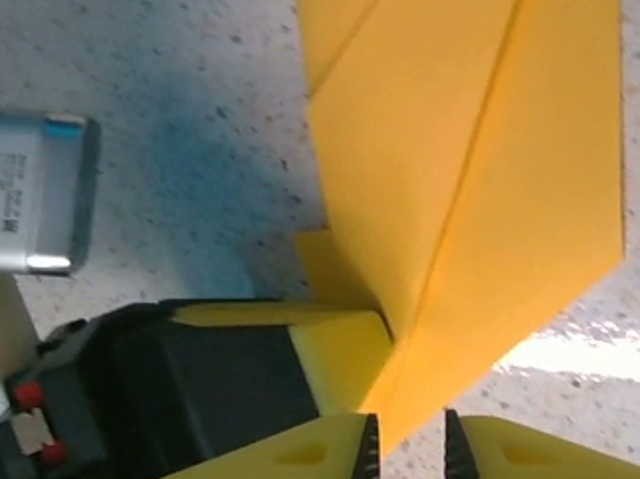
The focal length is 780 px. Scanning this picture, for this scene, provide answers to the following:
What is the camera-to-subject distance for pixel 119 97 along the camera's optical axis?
28.8 cm

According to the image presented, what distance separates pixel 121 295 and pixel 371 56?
16.8cm

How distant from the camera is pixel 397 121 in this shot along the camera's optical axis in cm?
21.3

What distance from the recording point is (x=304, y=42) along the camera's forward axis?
0.742ft

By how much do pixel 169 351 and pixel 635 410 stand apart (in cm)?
12.1

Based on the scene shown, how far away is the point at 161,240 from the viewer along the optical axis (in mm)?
301

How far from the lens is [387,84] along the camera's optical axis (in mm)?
212

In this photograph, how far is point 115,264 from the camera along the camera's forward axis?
32.5 cm

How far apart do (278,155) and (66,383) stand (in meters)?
0.10

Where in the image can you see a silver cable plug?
(22,192)

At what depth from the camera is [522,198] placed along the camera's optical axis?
0.651 ft

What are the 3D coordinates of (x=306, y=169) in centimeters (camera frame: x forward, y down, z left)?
(24.3, -2.2, 0.4)

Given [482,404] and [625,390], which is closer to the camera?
[625,390]

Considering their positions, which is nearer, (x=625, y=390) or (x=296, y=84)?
(x=625, y=390)

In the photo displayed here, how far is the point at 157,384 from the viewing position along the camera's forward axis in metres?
0.21

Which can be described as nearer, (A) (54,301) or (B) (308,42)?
(B) (308,42)

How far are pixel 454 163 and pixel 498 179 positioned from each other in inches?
0.51

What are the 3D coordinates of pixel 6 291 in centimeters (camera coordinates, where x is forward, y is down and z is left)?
(21.3, 1.3, 8.1)
